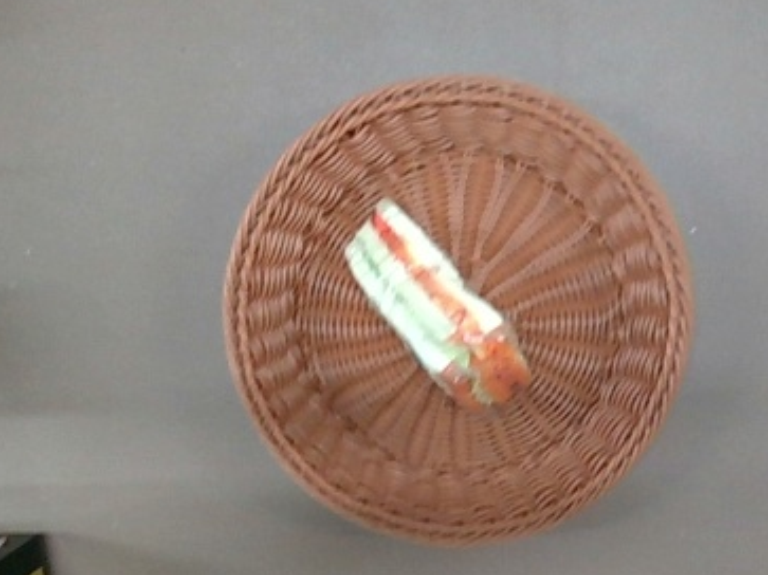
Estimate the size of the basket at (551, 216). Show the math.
Actual span ≈ 29.1 cm
Edges: (293, 144), (623, 475)
Apparent span = √((623 - 293)² + (475 - 144)²) = 467 px
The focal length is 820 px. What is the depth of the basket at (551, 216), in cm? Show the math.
Depth = focal length · actual span / apparent span = 820 · 29.1 / 467 = 51.1 cm
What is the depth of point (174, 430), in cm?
59.0
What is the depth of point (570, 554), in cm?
59.9
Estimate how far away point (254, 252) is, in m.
0.511
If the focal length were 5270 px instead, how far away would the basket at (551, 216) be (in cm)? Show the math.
Depth = focal length · actual span / apparent span = 5270 · 29.1 / 467 = 328.4 cm
